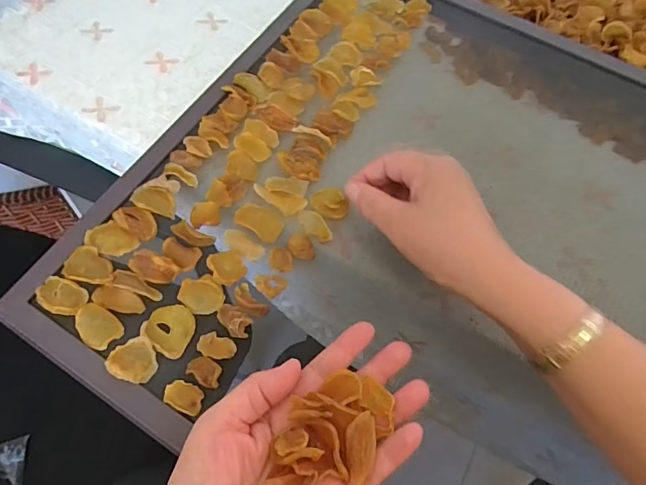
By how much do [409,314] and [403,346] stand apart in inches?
3.81

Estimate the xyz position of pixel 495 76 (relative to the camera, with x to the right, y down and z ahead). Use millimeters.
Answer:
(180, -174, 482)

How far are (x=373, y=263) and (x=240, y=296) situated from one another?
107 mm

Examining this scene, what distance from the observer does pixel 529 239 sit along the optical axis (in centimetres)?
38.1

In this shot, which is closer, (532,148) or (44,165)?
(532,148)

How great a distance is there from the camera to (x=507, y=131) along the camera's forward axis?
0.447 metres

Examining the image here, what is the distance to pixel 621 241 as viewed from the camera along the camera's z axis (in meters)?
0.388

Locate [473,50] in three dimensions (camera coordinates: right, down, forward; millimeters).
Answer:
(162, -207, 495)

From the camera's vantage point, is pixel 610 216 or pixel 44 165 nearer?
pixel 610 216

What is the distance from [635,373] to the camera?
0.235 metres

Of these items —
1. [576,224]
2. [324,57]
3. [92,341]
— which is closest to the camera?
[92,341]

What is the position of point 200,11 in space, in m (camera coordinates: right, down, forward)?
(-0.137, -0.259, 0.515)

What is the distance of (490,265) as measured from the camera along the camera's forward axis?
0.272 meters

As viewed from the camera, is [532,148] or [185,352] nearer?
[185,352]

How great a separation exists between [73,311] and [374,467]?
0.742 ft

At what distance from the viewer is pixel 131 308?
12.93 inches

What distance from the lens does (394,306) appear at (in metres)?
0.375

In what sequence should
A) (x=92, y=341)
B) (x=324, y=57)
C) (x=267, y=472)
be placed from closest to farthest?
(x=267, y=472), (x=92, y=341), (x=324, y=57)

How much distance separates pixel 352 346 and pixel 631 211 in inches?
11.64

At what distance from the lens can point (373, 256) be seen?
1.216 ft

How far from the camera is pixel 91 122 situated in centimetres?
42.2

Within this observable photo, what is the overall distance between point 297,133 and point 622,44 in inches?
13.49

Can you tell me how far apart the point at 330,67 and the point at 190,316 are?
260 mm
